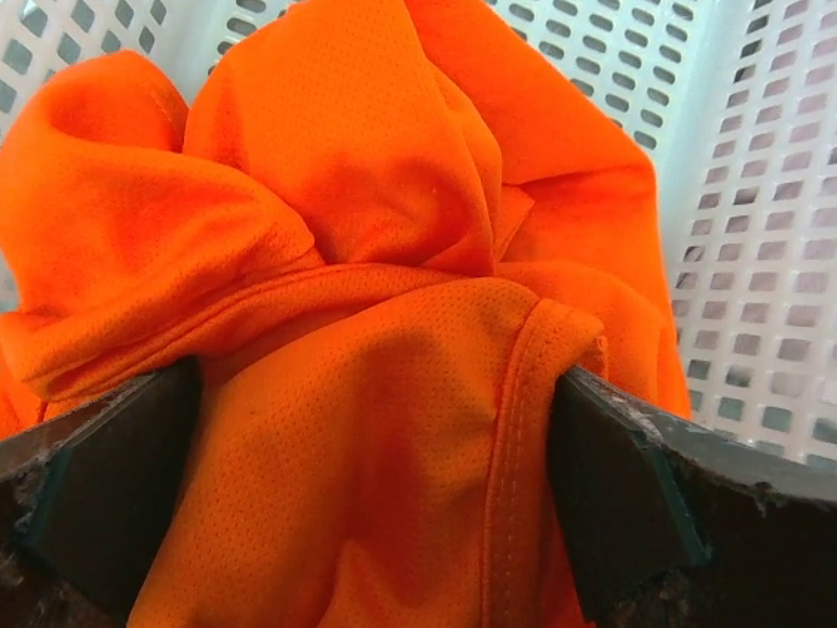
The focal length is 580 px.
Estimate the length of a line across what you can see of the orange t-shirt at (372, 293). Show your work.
Real span ≈ 15.8 cm
Edge pixels: (18, 293), (667, 293)
Span in pixels = 667 − 18 = 649 px
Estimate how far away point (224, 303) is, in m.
0.11
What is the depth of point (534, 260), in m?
0.16
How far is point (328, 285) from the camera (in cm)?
11.6
